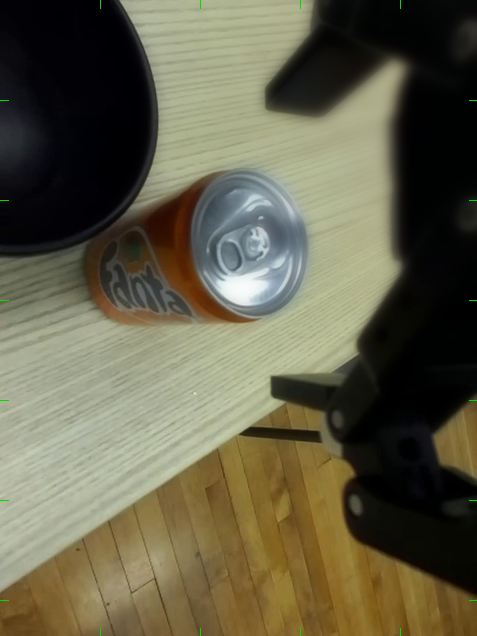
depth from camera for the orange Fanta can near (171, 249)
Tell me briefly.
Roughly 16.8 cm from the viewpoint.
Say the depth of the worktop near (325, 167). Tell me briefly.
About 35.0 cm.
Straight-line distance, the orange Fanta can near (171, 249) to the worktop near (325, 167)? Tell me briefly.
About 21.7 cm.
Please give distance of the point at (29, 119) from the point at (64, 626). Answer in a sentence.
It's about 103.6 cm.
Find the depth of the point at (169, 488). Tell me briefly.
Somewhere near 108.1 cm.
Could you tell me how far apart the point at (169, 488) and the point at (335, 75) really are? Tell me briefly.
Around 106.0 cm, point to point.
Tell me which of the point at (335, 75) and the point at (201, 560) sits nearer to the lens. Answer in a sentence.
The point at (335, 75) is the nearer one.
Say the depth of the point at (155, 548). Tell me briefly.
About 105.5 cm from the camera.
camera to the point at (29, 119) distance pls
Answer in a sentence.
Its depth is about 21.6 cm.
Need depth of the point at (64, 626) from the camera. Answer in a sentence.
That's 93.6 cm.
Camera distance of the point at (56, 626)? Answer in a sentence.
The camera is 92.7 cm from the point at (56, 626).
